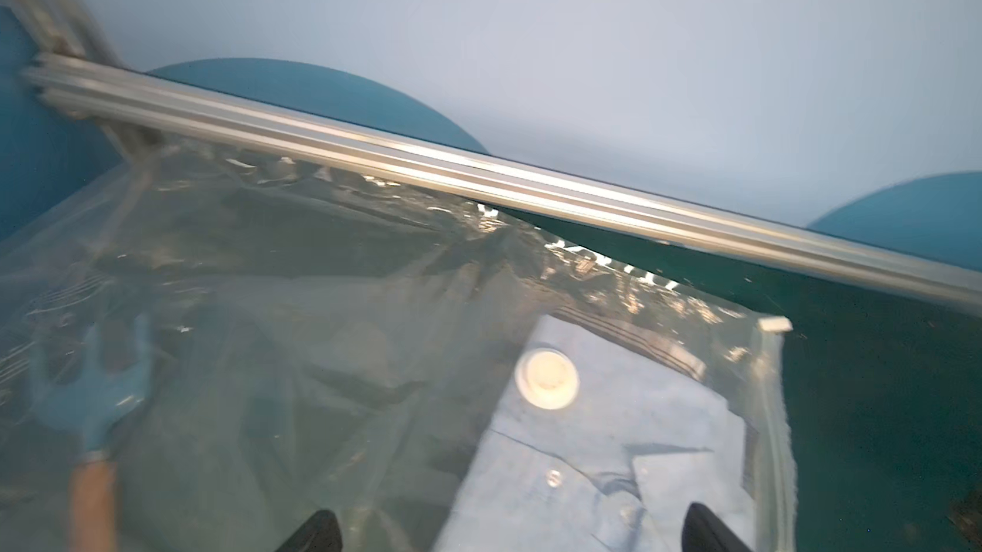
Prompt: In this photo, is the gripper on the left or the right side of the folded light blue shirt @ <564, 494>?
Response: left

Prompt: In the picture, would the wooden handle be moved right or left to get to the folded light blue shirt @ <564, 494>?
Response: right

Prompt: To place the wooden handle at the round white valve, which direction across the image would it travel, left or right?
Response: right

